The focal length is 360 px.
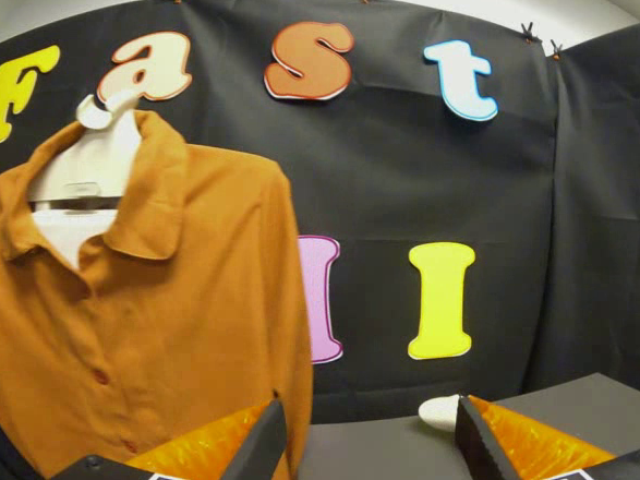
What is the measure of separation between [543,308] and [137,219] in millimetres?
1024

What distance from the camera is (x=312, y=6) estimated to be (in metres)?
0.74

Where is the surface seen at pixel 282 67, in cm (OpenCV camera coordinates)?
(-10.0, -45.9, 73.9)

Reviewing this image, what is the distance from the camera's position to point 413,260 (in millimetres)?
804

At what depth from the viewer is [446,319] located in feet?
2.69

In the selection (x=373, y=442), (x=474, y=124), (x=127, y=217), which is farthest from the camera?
(x=474, y=124)

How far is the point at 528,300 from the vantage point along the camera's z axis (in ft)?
2.82

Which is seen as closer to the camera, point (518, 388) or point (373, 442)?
point (373, 442)

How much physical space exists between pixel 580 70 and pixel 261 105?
943mm

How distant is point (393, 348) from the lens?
2.611ft

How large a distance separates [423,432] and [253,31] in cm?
97.4

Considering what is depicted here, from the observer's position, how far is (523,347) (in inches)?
34.20

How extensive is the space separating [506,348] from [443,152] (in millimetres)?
640

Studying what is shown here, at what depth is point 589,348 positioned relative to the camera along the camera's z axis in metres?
0.74

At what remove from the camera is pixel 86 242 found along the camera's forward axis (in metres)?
0.28

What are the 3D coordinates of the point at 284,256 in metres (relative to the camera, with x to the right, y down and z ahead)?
(-0.033, 0.017, 0.326)

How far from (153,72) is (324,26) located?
43.0 centimetres

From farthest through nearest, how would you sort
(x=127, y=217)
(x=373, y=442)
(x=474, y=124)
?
(x=474, y=124), (x=373, y=442), (x=127, y=217)

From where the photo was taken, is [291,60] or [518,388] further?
[518,388]

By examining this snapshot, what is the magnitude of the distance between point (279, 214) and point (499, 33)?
1030mm

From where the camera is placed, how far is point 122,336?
28.7cm

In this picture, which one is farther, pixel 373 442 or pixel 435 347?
pixel 435 347

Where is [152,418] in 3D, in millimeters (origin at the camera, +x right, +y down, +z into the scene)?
(-171, 191, 277)
